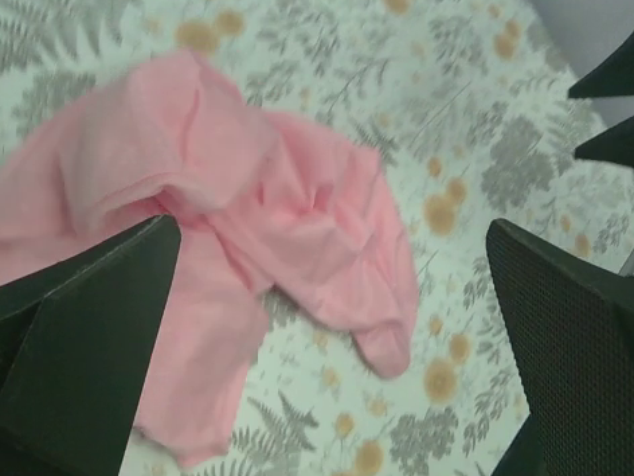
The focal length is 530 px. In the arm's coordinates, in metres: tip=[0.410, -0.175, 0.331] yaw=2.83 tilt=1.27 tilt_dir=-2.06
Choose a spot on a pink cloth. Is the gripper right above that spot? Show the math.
Pink cloth: pixel (277, 201)
Spot straight below the gripper: (130, 306)
Gap right in the picture ≈ 0.102 m
Gap up in the picture ≈ 0.090 m
Picture right, in the arm's axes = (cos(yaw), sin(yaw)) = (cos(2.83), sin(2.83)) = (-0.952, 0.307)
Picture up, in the arm's axes = (-sin(yaw), cos(yaw)) = (-0.307, -0.952)
Move = gap right * picture right + gap up * picture up = 0.102 * (-0.952, 0.307) + 0.090 * (-0.307, -0.952) = (-0.125, -0.054) m
Target = tip + move = (0.410, -0.175) + (-0.125, -0.054) = (0.285, -0.229) m
Distance to move = sqrt((-0.125)^2 + (-0.054)^2) = 0.136 m
Lined up (within 0.02 m)? 0.136 >= 0.02, so no
